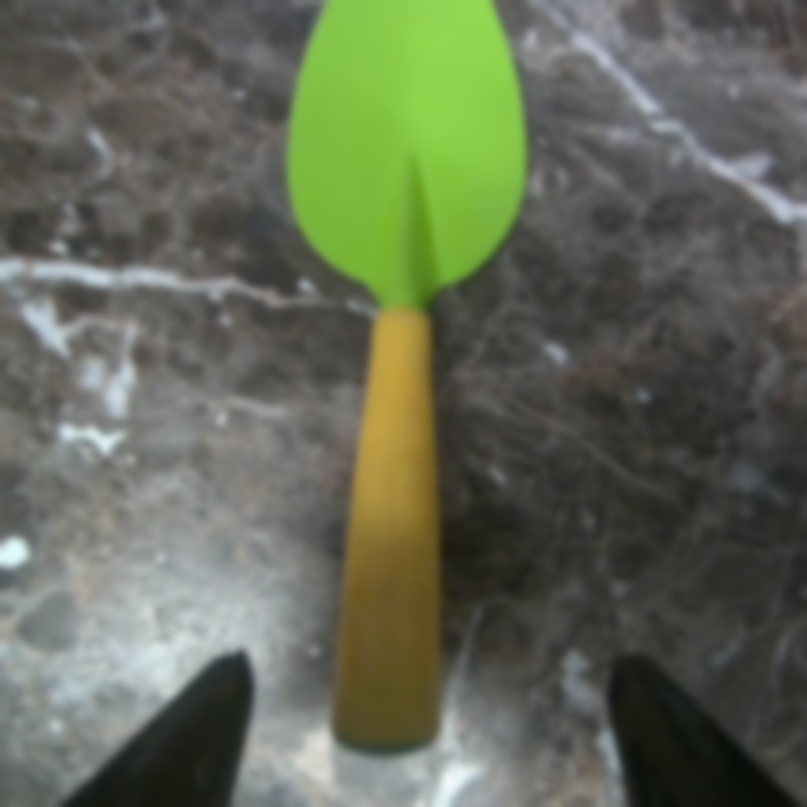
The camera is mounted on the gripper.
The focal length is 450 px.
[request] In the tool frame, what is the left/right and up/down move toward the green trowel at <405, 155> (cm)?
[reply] 0.7 cm to the left, then 9.2 cm up
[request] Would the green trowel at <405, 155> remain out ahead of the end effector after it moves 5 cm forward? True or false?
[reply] true
